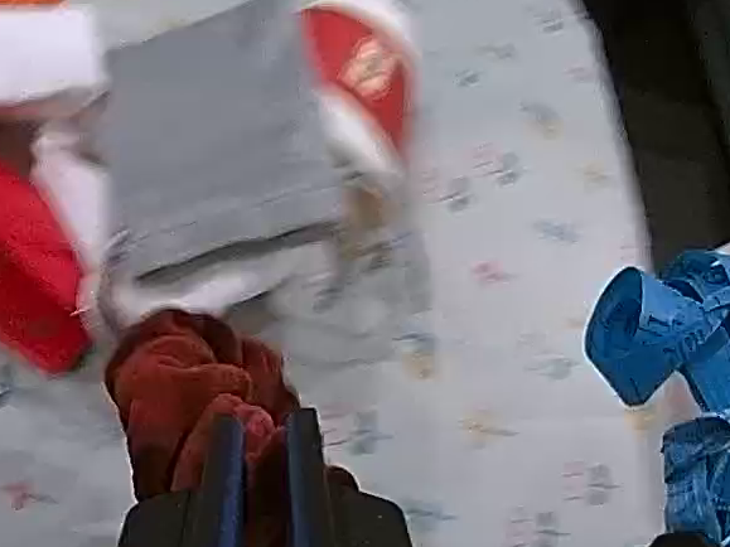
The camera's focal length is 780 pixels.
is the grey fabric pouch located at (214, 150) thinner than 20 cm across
yes
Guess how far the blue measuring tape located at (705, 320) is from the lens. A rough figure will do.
12 cm
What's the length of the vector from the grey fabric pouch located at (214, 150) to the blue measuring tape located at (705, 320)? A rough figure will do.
15 cm
